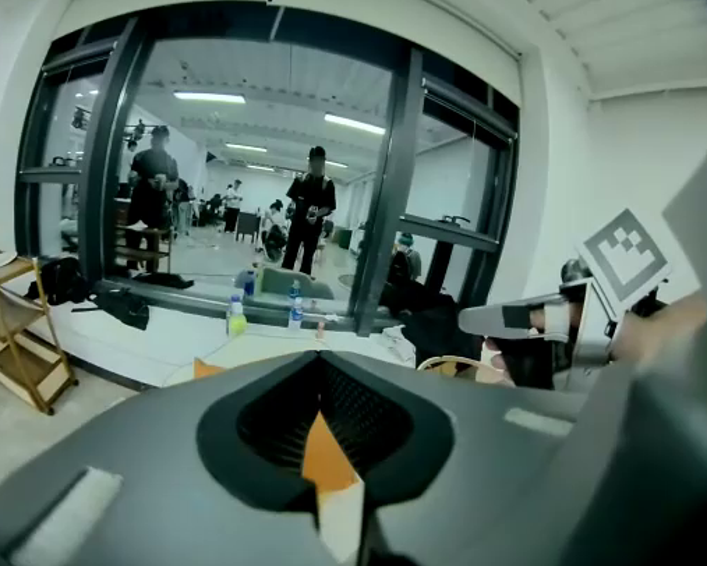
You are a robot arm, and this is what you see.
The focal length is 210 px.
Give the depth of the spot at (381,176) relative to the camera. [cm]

112 cm

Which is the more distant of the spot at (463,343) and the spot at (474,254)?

the spot at (474,254)

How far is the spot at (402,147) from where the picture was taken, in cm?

93 cm

